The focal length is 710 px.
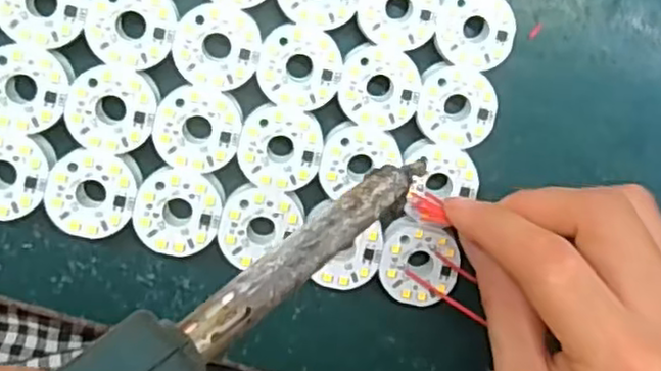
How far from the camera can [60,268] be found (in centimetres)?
27.4

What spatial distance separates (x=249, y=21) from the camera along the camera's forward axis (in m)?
0.261

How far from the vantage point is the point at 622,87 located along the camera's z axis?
0.283 meters

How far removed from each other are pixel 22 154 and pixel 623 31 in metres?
0.235

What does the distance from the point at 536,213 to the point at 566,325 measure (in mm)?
42

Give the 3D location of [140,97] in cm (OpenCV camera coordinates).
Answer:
(-6.8, -3.2, 26.0)

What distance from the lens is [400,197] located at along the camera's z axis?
0.219 meters

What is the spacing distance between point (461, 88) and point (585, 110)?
0.185ft

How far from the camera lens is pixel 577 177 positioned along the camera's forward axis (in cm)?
28.9

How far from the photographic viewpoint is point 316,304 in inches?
11.12

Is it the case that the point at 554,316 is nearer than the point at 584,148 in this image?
Yes

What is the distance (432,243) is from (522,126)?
6.1 cm

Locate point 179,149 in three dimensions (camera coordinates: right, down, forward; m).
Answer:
(-0.054, -0.014, 0.263)

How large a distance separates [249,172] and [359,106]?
4.7cm

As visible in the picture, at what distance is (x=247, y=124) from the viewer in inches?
10.44

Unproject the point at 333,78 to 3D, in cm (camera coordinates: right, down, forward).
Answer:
(0.2, -4.1, 26.5)

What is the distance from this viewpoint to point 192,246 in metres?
0.267

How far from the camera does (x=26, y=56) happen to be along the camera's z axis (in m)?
0.255

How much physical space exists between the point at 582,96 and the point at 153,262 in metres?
0.181
